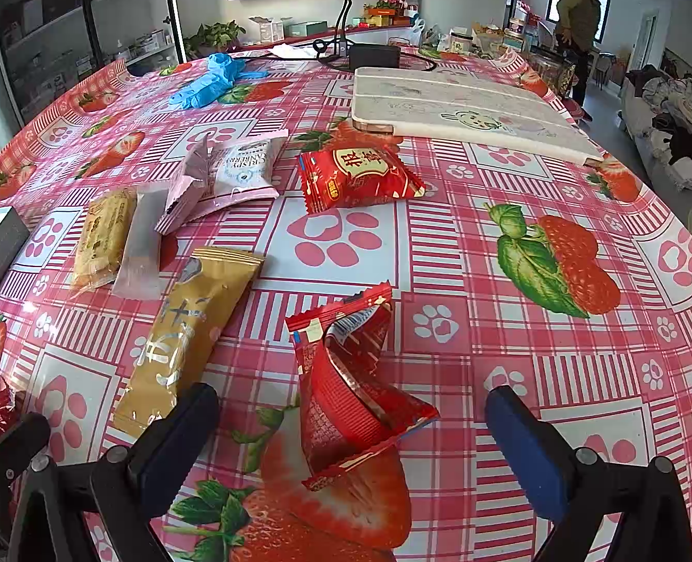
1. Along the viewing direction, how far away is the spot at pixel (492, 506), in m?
0.082m
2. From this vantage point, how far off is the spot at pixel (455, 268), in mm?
146mm
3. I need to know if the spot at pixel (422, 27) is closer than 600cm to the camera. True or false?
True
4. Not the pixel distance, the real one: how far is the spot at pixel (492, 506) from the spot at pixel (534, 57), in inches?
56.5in
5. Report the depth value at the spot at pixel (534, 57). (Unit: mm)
869mm
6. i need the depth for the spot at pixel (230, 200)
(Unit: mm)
163mm
